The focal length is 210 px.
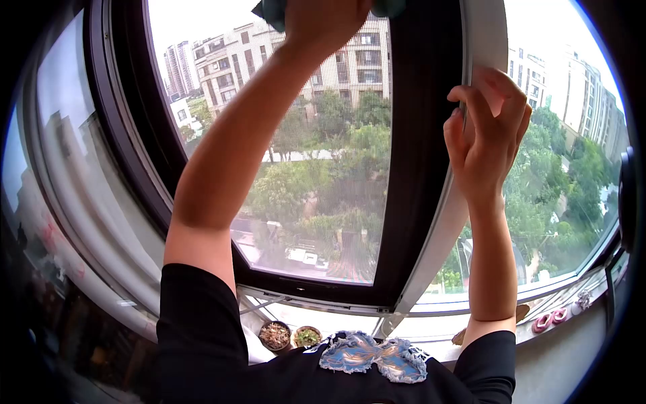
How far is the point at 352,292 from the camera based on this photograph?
0.581m

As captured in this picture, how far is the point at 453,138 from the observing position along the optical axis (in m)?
0.172

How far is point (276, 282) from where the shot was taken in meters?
0.701

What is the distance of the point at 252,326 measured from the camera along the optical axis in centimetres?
80.8

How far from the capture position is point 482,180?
0.162 metres

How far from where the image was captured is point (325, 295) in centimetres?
61.6

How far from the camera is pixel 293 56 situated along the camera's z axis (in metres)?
0.179

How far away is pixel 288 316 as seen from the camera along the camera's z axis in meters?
1.102
